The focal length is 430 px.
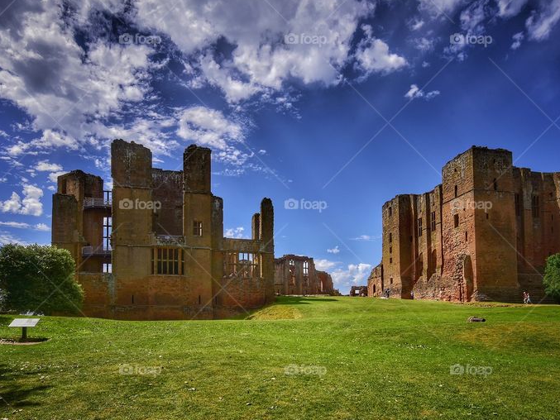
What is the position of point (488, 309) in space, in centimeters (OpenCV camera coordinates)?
(1390, 666, 2845)

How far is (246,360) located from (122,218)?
99.0ft

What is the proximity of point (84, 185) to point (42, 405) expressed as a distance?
39.9 metres

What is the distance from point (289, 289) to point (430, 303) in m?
33.0

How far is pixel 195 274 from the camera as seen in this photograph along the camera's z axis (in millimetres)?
41582

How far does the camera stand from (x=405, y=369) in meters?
12.5

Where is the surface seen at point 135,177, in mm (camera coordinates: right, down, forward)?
(-13403, -2989, 40668)

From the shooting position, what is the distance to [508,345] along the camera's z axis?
644 inches

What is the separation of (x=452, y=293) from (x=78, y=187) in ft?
127

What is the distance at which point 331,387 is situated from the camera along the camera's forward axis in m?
10.3

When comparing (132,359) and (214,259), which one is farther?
(214,259)

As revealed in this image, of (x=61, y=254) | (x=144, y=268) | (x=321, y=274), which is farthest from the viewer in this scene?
(x=321, y=274)

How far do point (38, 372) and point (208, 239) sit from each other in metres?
31.3

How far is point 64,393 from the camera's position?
9.73m

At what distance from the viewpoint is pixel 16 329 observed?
20870mm

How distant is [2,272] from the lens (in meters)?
27.9

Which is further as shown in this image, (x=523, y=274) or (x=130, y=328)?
(x=523, y=274)

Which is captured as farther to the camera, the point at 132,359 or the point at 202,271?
the point at 202,271

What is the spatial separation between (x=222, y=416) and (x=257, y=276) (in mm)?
36078

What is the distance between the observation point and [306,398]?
30.9 ft

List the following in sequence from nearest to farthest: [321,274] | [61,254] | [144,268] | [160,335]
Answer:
1. [160,335]
2. [61,254]
3. [144,268]
4. [321,274]

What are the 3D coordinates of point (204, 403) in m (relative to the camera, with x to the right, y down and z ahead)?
(-1.58, 4.09, 9.06)

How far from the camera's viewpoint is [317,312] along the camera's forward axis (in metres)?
33.0
